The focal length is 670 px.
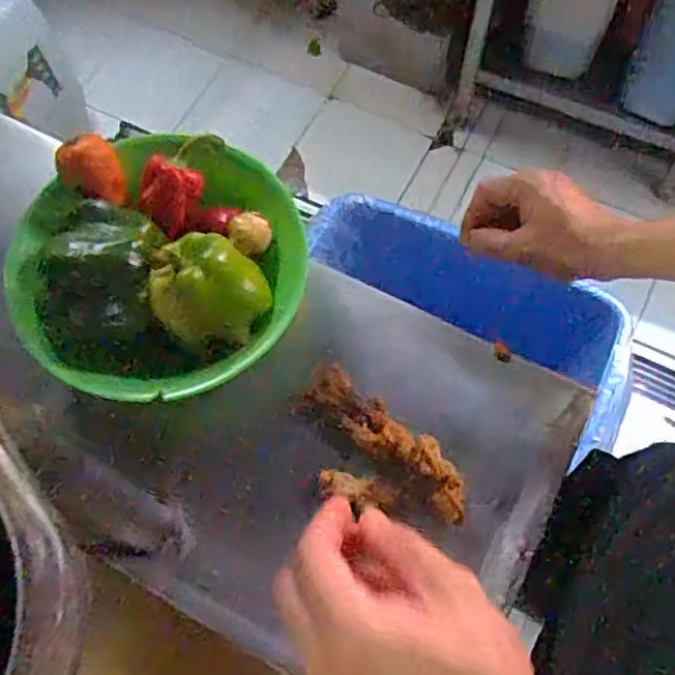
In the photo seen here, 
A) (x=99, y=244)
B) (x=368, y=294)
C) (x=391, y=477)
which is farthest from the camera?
(x=368, y=294)

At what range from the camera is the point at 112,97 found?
6.137 ft

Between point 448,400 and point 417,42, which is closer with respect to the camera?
point 448,400

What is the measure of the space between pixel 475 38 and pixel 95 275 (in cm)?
146.7

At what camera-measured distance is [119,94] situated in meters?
1.863

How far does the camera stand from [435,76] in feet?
5.935

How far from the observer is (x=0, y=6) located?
1336mm

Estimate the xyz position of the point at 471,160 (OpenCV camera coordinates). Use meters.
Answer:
(0.344, -0.453, 1.738)

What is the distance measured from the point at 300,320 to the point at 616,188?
1.388 m

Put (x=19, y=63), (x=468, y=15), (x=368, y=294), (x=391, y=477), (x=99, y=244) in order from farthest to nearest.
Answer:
(x=468, y=15), (x=19, y=63), (x=368, y=294), (x=391, y=477), (x=99, y=244)

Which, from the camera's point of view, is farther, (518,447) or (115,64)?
(115,64)

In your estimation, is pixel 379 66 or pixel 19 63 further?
pixel 379 66

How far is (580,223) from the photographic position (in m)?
0.510

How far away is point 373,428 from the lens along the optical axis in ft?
1.672

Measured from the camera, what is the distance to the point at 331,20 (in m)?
1.704

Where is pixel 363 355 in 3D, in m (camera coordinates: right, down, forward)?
(0.021, 0.015, 0.548)

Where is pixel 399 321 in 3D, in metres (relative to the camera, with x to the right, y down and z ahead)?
(0.050, -0.013, 0.552)

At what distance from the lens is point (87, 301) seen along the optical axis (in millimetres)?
452

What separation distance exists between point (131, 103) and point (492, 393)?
5.516 feet

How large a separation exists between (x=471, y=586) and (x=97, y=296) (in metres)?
0.307

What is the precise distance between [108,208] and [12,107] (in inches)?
44.87

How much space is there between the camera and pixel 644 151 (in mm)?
1572

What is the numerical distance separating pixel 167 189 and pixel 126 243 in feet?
0.281
